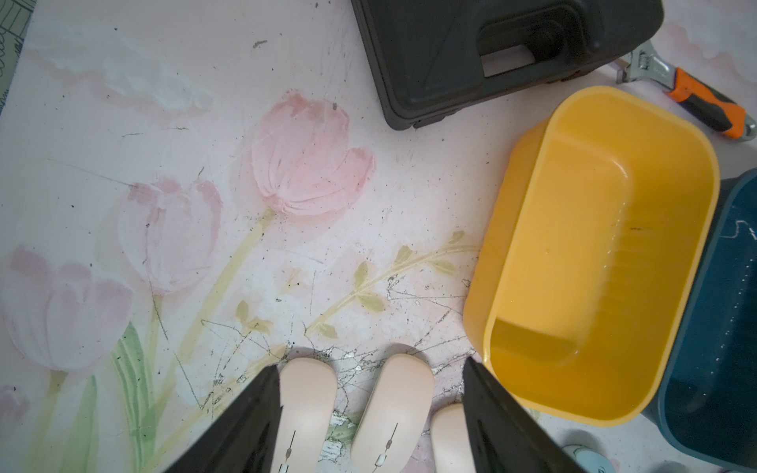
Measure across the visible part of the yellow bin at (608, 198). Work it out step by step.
True size ≈ 24.2 cm
Edges: (541, 411), (639, 99)
Apparent size = √((639 - 541)² + (411 - 99)²) = 327 px
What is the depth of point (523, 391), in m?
0.219
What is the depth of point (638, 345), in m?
0.236
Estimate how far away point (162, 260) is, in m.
0.236
